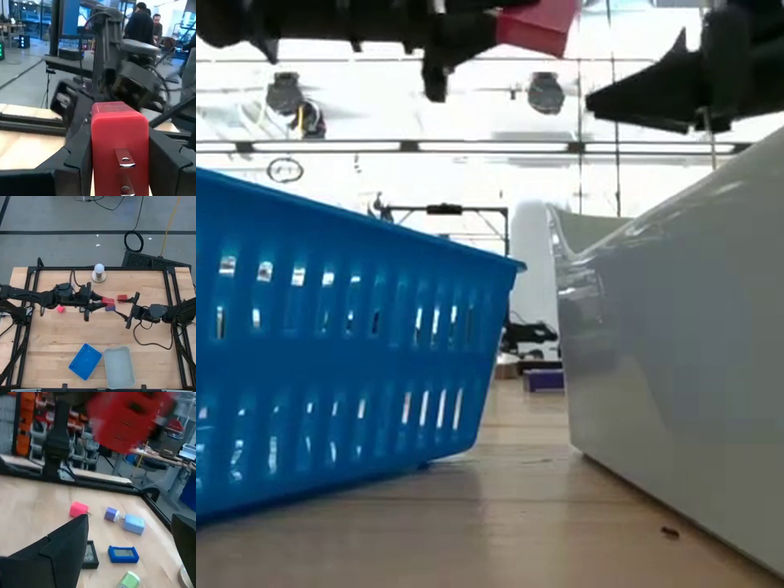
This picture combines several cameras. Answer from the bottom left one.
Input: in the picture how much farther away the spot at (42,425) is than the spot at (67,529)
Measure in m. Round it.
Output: By about 2.20 metres.
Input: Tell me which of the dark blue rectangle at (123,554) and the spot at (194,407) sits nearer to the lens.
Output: The dark blue rectangle at (123,554), it seems.
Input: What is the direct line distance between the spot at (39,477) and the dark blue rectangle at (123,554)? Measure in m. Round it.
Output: The distance is about 0.37 metres.
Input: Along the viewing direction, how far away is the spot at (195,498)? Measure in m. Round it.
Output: I'd estimate 2.90 metres.
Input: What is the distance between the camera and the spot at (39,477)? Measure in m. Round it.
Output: It's 0.59 metres away.
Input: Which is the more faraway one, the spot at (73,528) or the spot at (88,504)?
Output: The spot at (88,504), it's more distant.
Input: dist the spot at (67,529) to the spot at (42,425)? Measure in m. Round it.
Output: The distance is about 2.45 metres.
